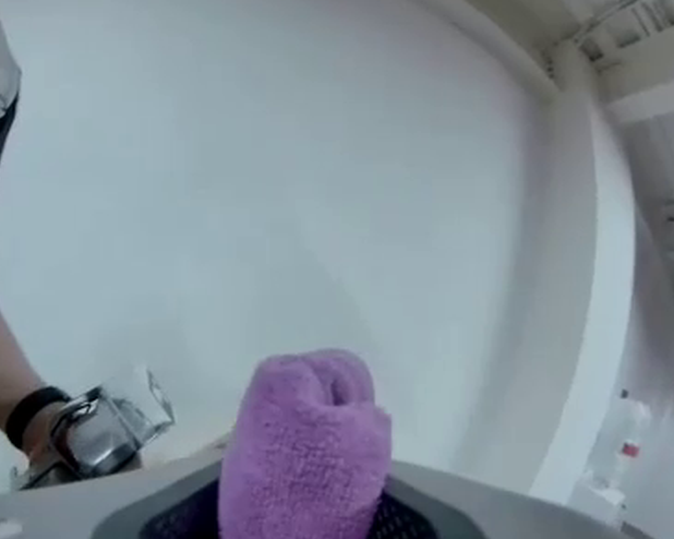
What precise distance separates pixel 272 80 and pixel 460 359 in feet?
3.510

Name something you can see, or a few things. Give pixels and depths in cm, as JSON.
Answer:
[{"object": "soft purple cloth", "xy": [300, 480], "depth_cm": 5.3}]

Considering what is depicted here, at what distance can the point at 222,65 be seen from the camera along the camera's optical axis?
2.280ft

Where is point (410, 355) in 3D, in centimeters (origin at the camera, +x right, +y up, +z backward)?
(23.6, -26.3, -84.1)

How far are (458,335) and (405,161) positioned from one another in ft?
1.954

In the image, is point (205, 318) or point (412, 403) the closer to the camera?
point (205, 318)

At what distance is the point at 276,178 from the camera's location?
0.727m

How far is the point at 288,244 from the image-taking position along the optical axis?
2.380 feet

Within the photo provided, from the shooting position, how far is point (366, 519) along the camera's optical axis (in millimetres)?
56

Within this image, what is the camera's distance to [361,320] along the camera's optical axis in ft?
2.577

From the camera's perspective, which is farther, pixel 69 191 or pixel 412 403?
pixel 412 403

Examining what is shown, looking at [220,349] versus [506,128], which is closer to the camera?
[220,349]

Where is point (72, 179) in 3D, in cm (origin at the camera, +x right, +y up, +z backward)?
(-66.3, 26.3, -53.3)

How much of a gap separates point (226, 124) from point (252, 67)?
8.45 inches

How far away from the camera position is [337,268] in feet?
2.524

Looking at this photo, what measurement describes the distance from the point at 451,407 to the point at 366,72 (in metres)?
1.173

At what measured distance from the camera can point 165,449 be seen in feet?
1.826

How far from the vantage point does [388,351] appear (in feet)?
2.669
